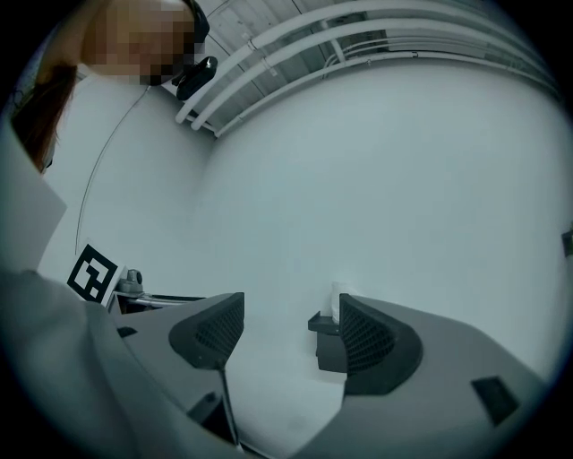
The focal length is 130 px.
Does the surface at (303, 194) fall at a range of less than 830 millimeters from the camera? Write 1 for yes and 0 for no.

1

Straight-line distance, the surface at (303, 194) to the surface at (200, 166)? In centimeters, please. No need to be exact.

roughly 113 centimeters

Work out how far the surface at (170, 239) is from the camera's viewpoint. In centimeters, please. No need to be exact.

About 77 centimeters.

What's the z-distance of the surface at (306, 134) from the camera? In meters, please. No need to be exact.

0.57 meters.

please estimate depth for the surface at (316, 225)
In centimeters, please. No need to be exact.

Estimated at 43 centimeters.

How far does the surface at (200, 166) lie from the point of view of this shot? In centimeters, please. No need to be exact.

That's 106 centimeters.

